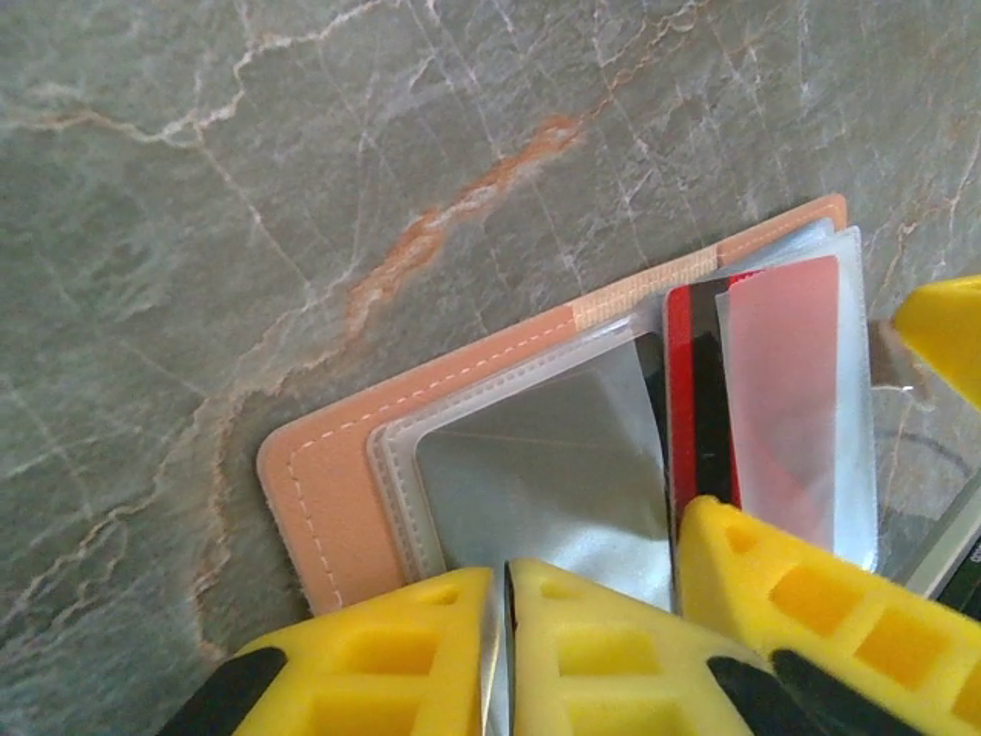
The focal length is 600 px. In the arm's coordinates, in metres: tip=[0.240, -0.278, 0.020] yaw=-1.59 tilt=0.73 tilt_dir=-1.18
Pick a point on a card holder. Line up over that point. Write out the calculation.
Card holder: pixel (330, 499)
Spot straight below the gripper: (450, 566)
Error right in the image ≈ -0.020 m
Error up in the image ≈ 0.019 m
Image right, in the arm's axes = (cos(yaw), sin(yaw)) = (cos(-1.59), sin(-1.59)) = (-0.019, -1.000)
Image up, in the arm's axes = (-sin(yaw), cos(yaw)) = (1.000, -0.019)
Move = error right * image right + error up * image up = -0.020 * (-0.019, -1.000) + 0.019 * (1.000, -0.019) = (0.019, 0.020) m
New position = tip + move = (0.240, -0.278) + (0.019, 0.020) = (0.259, -0.258) m
Distance to move = sqrt(0.019^2 + 0.020^2) = 0.028 m
Already lined up (within 0.02 m)? 0.028 >= 0.02, so no
